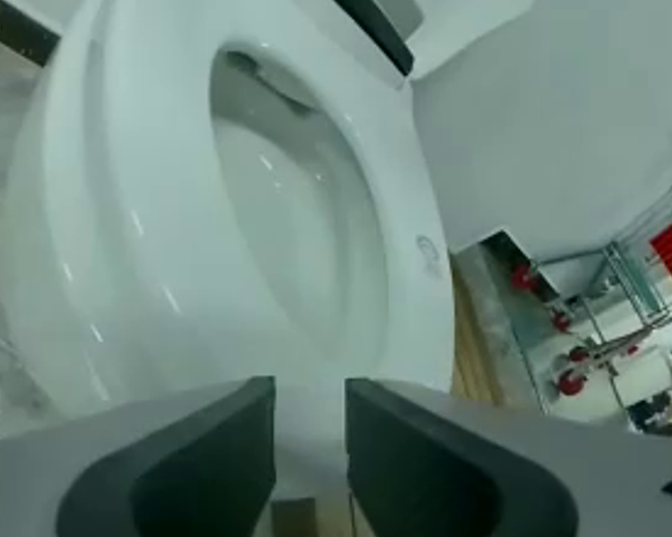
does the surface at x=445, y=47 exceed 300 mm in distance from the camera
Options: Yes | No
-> Yes
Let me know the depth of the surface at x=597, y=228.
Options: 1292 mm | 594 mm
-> 1292 mm
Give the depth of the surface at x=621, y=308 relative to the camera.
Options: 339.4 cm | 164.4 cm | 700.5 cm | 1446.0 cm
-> 164.4 cm
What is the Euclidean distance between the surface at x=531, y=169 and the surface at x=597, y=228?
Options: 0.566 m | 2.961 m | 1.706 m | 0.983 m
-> 0.566 m
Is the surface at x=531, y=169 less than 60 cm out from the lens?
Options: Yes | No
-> No
